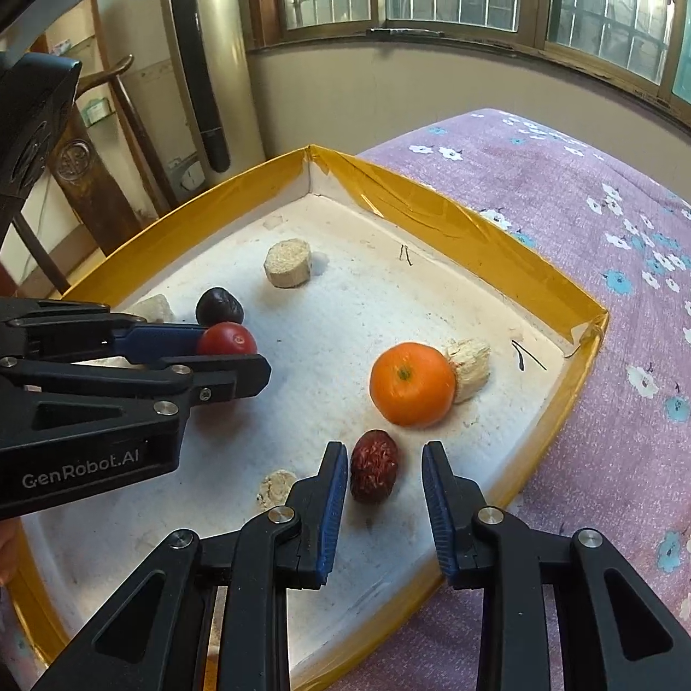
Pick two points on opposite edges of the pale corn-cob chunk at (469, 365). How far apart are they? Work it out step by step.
Actual size ≈ 2.4 cm
Edge pixels: (465, 340), (475, 393)
Size in the image = √((475 − 465)² + (393 − 340)²) = 54 px
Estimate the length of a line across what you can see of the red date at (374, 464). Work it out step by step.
Actual size ≈ 3.0 cm
Edge pixels: (373, 505), (376, 429)
Size in the image = √((376 − 373)² + (505 − 429)²) = 76 px
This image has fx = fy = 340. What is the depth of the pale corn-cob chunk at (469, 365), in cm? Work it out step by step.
Depth = focal length × actual size ÷ size in the image = 340 × 2.4 ÷ 54 = 15.1 cm
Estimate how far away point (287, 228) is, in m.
0.213
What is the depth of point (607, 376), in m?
0.161
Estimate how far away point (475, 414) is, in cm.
15.0
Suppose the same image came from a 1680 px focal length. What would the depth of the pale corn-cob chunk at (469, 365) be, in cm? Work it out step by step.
Depth = focal length × actual size ÷ size in the image = 1680 × 2.4 ÷ 54 = 74.7 cm
